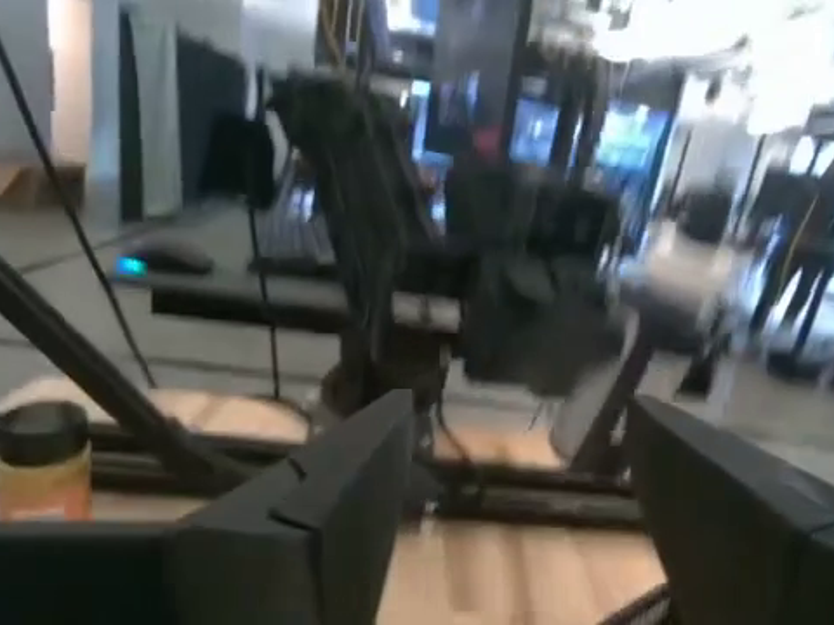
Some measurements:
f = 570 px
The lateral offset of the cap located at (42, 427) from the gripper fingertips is 27 cm to the left.
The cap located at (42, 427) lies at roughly 34 cm from the camera.
